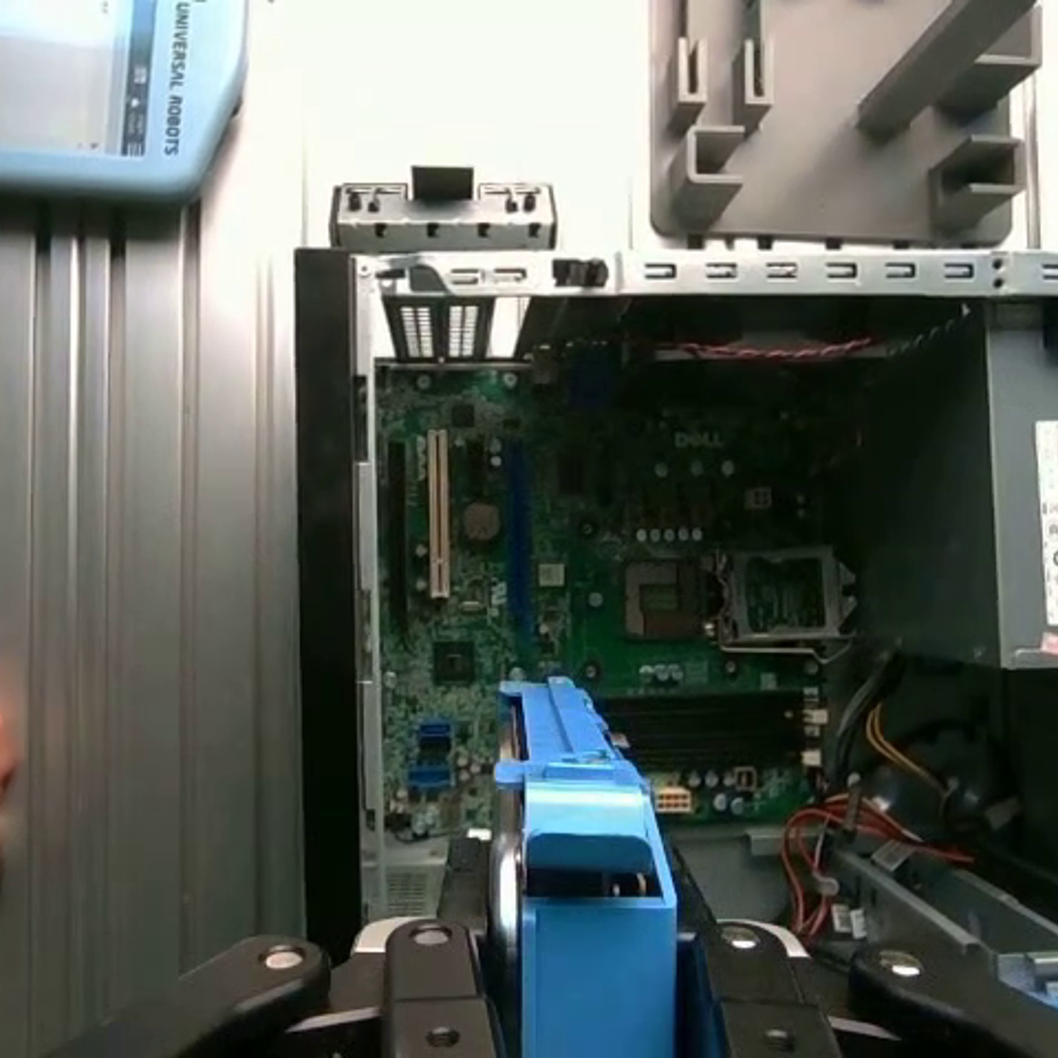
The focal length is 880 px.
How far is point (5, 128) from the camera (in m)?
0.439
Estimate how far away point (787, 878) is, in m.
0.461
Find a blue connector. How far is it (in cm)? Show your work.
Position in the image: (596, 946)
Opposite edges: (525, 876), (666, 863)
Size in the image = sqrt((666 - 525)^2 + (876 - 863)^2) = 142 px
True size ≈ 1.9 cm
Depth = focal length * true size / size in the image = 880 * 1.9 / 142 = 11.8 cm
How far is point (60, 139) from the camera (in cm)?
44.0
